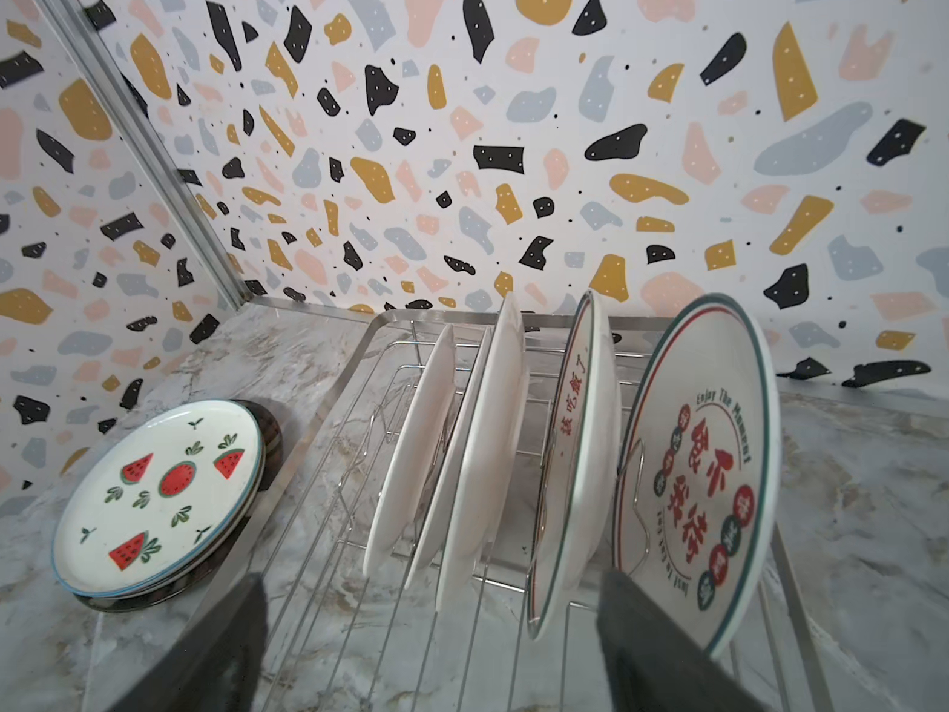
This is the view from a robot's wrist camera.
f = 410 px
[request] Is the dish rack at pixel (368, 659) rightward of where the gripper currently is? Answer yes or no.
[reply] no
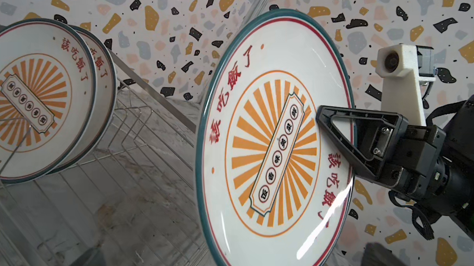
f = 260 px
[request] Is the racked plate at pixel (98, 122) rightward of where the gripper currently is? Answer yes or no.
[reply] no
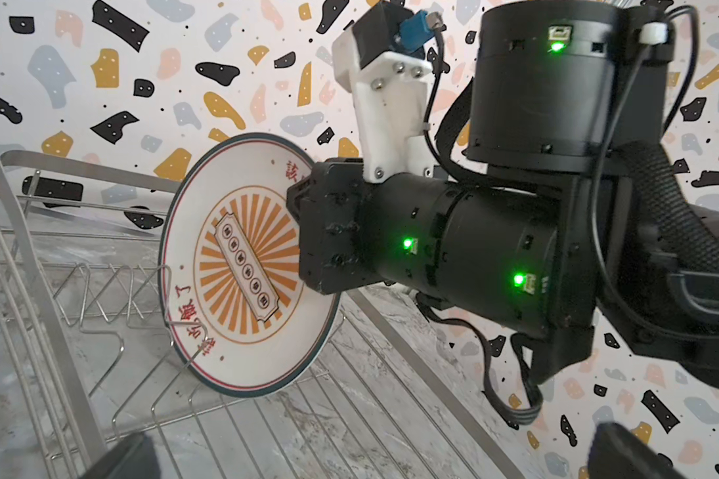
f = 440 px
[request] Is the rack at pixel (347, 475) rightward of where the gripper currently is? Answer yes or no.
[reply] no
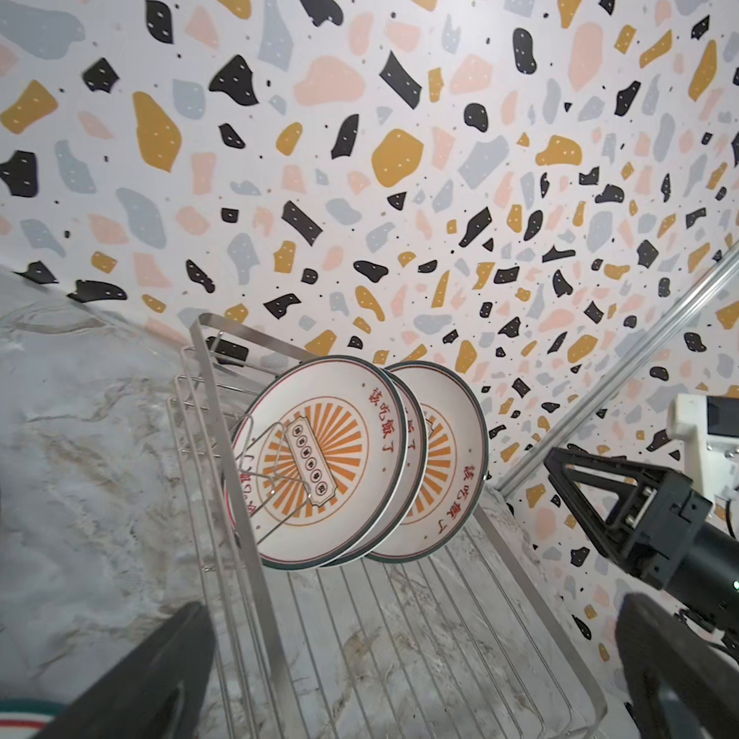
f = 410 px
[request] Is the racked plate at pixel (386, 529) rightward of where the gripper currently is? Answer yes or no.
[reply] no
